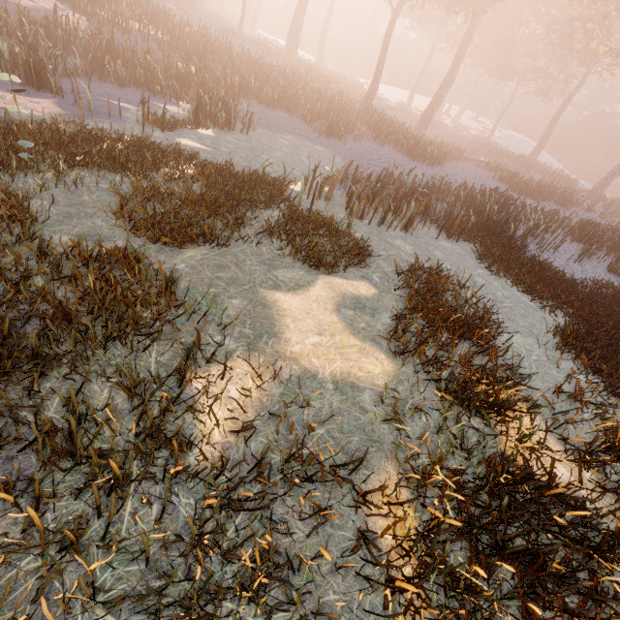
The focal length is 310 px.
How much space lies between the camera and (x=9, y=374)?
3.26 meters

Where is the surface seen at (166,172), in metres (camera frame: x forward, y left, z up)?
(7.91, 3.67, 3.50)

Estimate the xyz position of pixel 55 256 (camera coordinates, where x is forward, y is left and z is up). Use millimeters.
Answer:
(4809, 3945, 834)

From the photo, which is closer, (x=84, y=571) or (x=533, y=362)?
(x=84, y=571)

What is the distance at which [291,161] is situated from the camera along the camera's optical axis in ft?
45.6

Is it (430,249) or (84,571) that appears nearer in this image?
(84,571)

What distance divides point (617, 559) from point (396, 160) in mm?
23080

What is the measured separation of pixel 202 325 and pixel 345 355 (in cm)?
217

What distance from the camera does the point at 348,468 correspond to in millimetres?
3428

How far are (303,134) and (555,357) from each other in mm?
17972

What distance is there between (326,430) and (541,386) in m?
4.43

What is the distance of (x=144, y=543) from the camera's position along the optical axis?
7.22 ft

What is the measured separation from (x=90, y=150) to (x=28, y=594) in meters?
8.74

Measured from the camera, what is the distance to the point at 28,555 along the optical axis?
227 centimetres

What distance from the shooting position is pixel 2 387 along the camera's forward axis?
314 cm

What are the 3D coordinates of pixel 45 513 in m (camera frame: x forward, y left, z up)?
(2.45, 2.09, -1.61)

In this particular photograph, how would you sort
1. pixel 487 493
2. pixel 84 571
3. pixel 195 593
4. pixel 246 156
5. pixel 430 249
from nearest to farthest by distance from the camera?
1. pixel 195 593
2. pixel 84 571
3. pixel 487 493
4. pixel 430 249
5. pixel 246 156

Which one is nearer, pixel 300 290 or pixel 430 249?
pixel 300 290

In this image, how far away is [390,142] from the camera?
77.2 ft

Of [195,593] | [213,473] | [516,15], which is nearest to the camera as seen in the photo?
[195,593]

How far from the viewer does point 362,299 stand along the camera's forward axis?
6.17 meters

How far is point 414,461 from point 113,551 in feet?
10.1

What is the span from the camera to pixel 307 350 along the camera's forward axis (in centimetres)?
464
